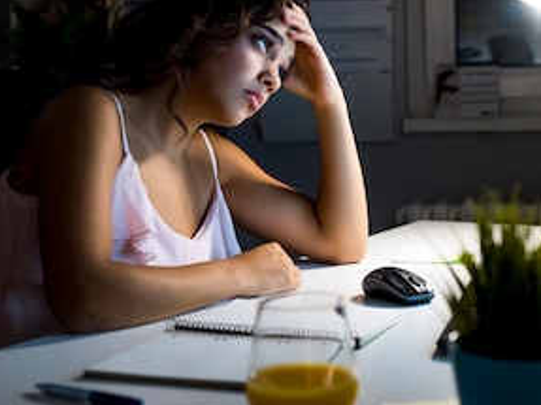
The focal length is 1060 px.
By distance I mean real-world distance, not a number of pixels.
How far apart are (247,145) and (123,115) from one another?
4.53ft

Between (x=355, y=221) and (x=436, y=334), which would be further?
(x=355, y=221)

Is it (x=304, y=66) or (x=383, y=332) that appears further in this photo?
(x=304, y=66)

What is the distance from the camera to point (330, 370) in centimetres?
82

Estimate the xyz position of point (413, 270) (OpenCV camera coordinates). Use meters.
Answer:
(0.21, 0.10, 1.56)

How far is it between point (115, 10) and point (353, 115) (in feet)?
2.19

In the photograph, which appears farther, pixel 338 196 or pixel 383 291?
pixel 338 196

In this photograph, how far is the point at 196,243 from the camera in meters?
1.59

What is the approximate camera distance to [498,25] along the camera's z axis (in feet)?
9.22

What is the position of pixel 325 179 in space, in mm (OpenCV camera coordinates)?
(92, -38, 1790)

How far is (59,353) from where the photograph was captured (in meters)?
1.17

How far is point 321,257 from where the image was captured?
66.8 inches

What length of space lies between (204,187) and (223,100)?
0.16 meters

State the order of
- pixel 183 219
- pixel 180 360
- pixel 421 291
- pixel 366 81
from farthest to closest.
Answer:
pixel 366 81
pixel 183 219
pixel 421 291
pixel 180 360

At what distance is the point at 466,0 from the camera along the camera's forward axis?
2815 mm

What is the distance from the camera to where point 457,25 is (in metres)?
2.82

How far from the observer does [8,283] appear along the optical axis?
152 cm

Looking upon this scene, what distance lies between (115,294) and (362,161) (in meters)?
1.67

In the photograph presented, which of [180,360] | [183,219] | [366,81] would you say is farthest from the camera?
[366,81]

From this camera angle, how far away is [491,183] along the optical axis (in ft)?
9.13

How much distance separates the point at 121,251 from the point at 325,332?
723mm

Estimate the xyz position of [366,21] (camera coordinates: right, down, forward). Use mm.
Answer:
(252, -478, 2786)

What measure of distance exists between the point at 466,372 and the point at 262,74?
96 cm
